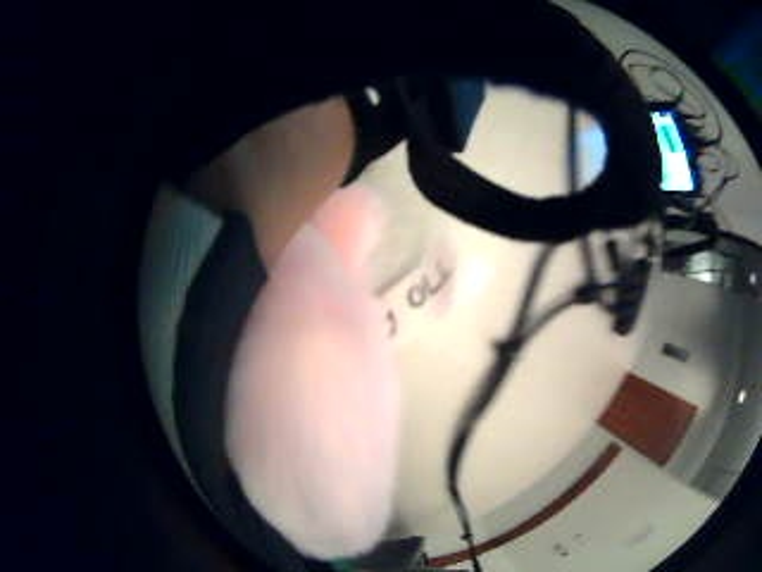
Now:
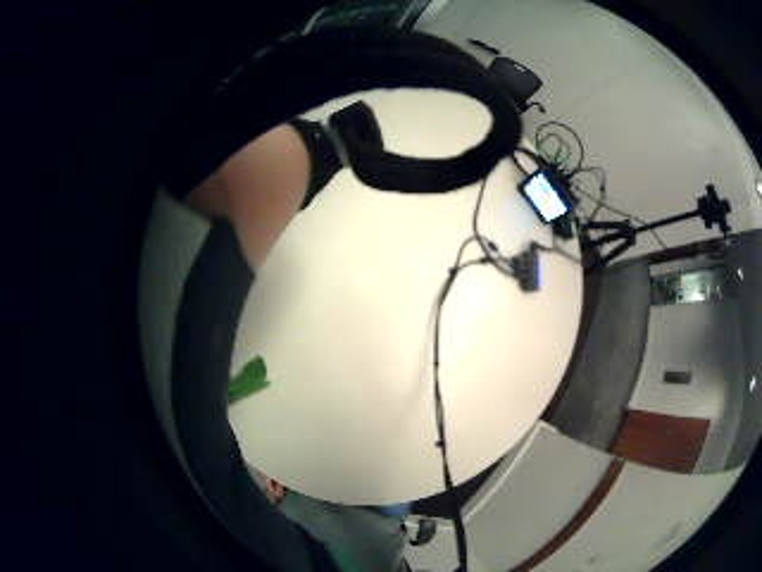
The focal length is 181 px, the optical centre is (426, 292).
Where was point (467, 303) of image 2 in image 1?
[531, 402]
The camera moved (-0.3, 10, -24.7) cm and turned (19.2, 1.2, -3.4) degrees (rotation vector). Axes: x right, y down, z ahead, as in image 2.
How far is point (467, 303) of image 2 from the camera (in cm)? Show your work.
Same point in image 1: (531, 402)
Lens distortion: too large to triangulate
Estimated depth ≈ 32.4 cm
